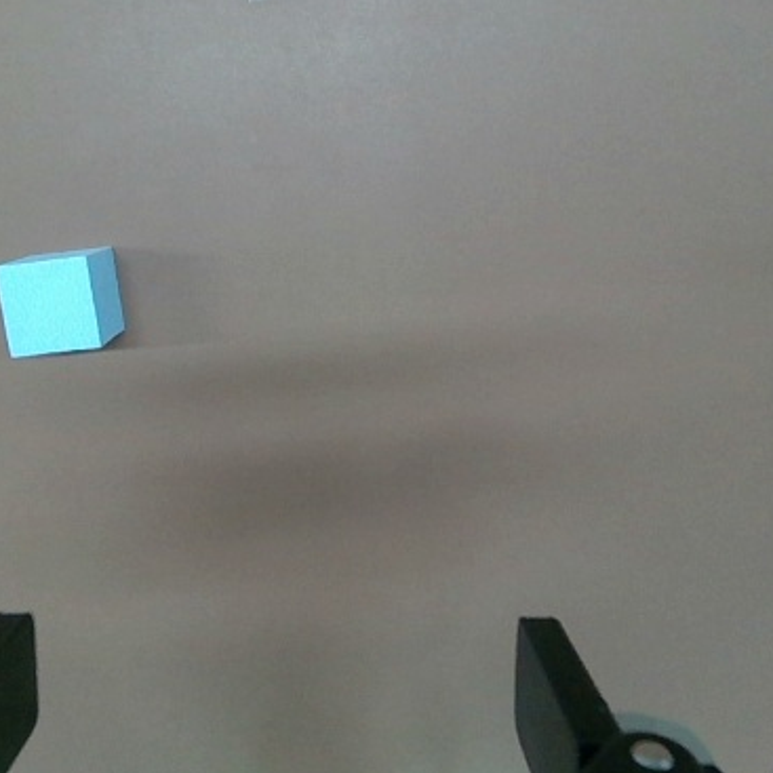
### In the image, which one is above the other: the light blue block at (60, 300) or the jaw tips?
the light blue block at (60, 300)

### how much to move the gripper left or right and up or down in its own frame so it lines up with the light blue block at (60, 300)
160 mm to the left; 47 mm up

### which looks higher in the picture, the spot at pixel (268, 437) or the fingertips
the spot at pixel (268, 437)

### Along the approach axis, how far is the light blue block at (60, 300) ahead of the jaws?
353 mm

